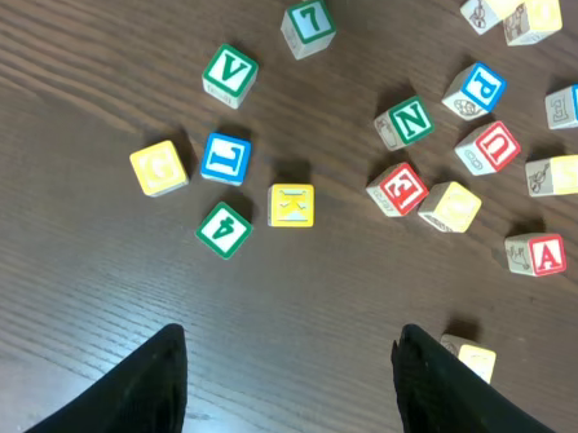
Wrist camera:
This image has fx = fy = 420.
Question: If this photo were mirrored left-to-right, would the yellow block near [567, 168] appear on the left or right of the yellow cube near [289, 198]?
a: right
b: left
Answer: b

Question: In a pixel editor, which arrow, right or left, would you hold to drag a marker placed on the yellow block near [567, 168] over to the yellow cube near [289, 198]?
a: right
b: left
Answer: b

